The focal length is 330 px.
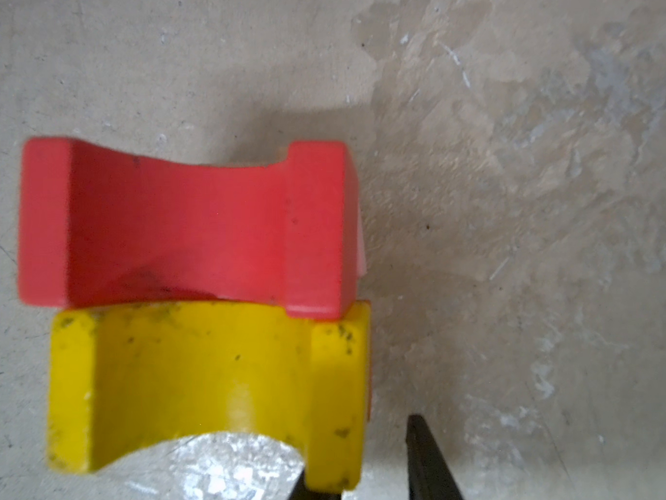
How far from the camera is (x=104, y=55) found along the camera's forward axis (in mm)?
133

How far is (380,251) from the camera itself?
0.115 m

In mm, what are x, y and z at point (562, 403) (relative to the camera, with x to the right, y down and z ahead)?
(79, 49, 104)

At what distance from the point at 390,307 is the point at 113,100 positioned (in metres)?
0.124

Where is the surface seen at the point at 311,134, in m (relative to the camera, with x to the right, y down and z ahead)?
(-0.007, -0.039, 0.119)

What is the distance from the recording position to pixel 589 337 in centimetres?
10.3

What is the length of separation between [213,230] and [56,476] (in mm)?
126

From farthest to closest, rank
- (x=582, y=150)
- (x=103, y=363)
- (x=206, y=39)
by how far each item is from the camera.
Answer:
(x=206, y=39) > (x=582, y=150) > (x=103, y=363)

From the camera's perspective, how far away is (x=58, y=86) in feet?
0.445

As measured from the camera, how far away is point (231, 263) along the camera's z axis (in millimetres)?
76

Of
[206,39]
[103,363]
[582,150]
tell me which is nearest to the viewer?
[103,363]

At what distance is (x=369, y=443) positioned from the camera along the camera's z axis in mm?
115

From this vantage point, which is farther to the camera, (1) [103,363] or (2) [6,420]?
(2) [6,420]

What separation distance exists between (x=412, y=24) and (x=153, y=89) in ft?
0.317

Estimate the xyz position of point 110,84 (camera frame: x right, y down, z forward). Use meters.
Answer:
(-0.081, -0.057, 0.132)

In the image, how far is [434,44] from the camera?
11.2 centimetres

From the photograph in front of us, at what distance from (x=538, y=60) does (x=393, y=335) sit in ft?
0.338

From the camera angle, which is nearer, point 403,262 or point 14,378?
point 403,262

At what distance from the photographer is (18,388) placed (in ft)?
0.450

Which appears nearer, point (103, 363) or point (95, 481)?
point (103, 363)

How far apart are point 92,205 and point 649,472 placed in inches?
6.86

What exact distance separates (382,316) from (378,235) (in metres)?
0.027

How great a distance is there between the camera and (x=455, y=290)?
0.110 meters
